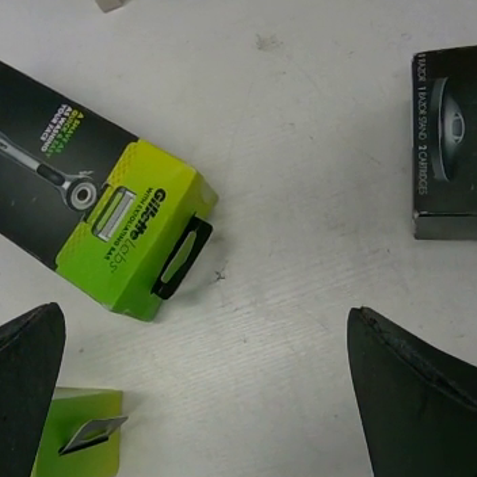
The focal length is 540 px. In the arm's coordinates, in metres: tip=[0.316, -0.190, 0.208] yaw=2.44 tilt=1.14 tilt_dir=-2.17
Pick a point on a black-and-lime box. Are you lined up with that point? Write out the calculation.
Black-and-lime box: pixel (81, 193)
Where the gripper would land if lowered vertically: (285, 356)
Error right in the image: about -0.117 m
Error up in the image: about 0.094 m
Image right, in the arm's axes = (cos(yaw), sin(yaw)) = (cos(2.44), sin(2.44)) = (-0.764, 0.645)
Image up, in the arm's axes = (-sin(yaw), cos(yaw)) = (-0.645, -0.764)
Move = error right * image right + error up * image up = -0.117 * (-0.764, 0.645) + 0.094 * (-0.645, -0.764) = (0.029, -0.147) m
Target = tip + move = (0.316, -0.190) + (0.029, -0.147) = (0.345, -0.337) m
Length of the move = sqrt(0.029^2 + (-0.147)^2) = 0.150 m
Lined up (within 0.02 m)? 0.150 >= 0.02, so no
